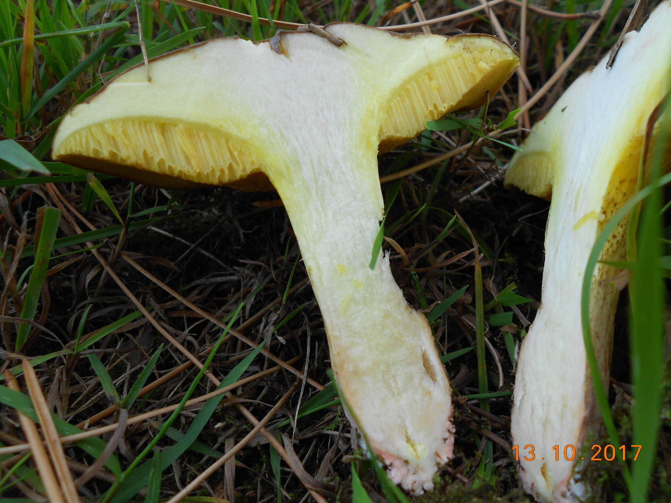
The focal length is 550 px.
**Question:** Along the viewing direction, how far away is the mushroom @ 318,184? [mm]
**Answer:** about 107 mm

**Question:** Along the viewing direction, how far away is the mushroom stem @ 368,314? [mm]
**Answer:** about 101 mm

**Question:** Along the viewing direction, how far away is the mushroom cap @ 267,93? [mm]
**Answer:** about 107 mm

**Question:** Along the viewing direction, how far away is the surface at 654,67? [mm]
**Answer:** about 101 mm

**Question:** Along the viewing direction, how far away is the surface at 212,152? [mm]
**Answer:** about 111 mm

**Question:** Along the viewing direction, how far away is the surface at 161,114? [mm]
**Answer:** about 103 mm

